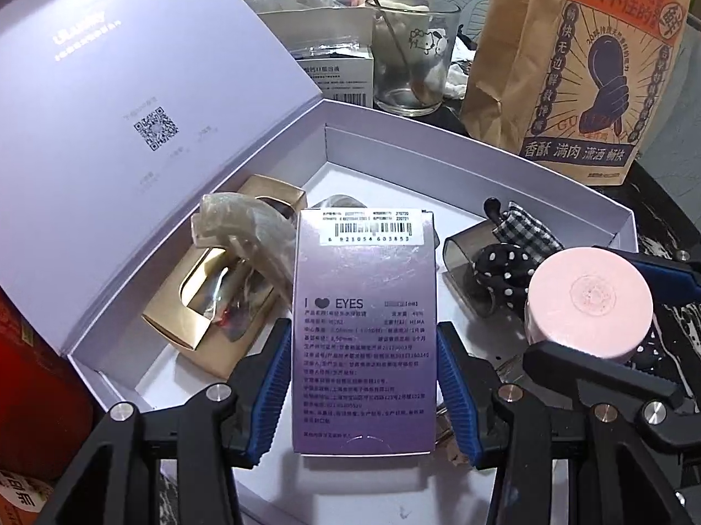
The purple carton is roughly 2 in across.
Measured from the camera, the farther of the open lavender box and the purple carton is the open lavender box.
